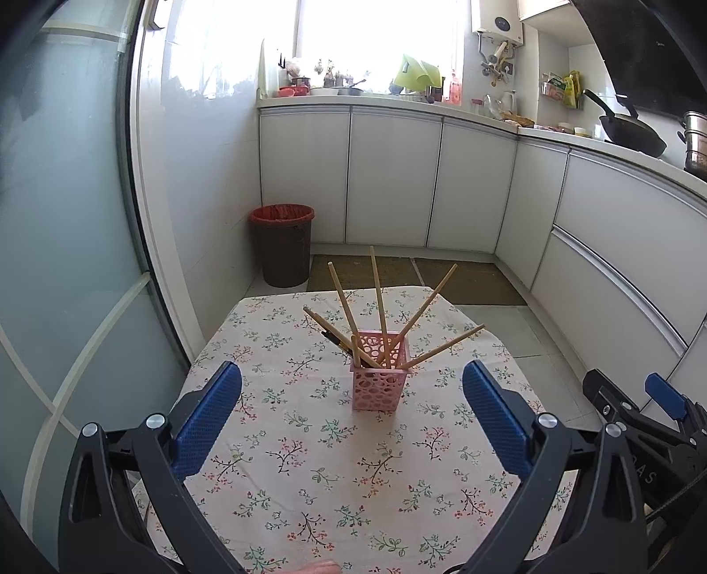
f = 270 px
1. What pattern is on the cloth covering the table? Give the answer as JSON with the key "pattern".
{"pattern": "floral sprigs with leaves"}
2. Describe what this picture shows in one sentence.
A robot gripper with blue pads faces a pink holder of wooden sticks on a cloth-covered table, in a kitchen with white cabinets.
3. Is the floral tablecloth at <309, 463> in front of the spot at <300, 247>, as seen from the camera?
Yes
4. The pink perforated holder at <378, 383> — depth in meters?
0.336 m
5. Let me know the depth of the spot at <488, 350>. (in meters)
0.489 m
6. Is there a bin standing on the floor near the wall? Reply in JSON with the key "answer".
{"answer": "yes"}
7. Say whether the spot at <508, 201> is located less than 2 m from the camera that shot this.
Yes
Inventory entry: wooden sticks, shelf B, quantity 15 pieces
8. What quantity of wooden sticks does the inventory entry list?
15 pieces
